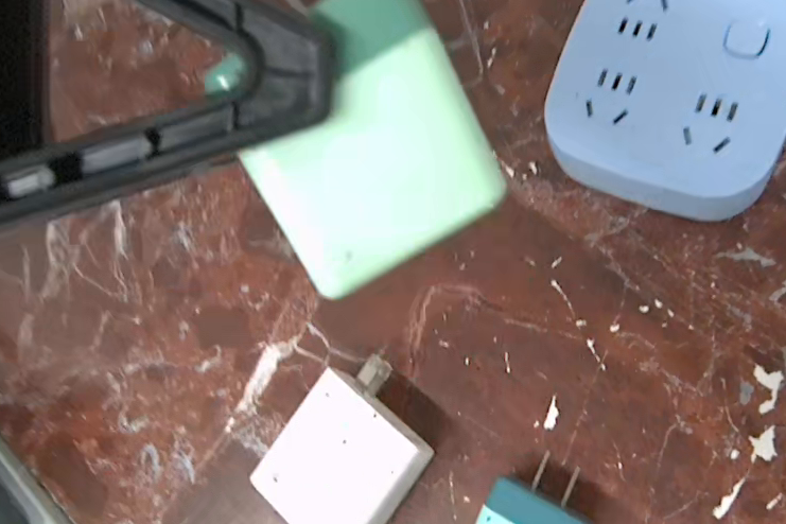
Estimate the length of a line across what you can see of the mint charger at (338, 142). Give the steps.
Actual size ≈ 4.0 cm
Edge pixels: (257, 190), (456, 75)
Size in pixels = √((456 − 257)² + (190 − 75)²) = 230 px
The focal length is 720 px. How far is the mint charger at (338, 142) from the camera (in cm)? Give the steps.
Distance from the camera = focal length × actual size / size in pixels = 720 × 4.0 / 230 = 12.5 cm
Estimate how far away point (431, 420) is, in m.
0.322
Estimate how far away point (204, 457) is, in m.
0.349
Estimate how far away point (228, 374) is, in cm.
35.8
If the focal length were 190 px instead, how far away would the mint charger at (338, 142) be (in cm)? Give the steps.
Distance from the camera = focal length × actual size / size in pixels = 190 × 4.0 / 230 = 3.3 cm
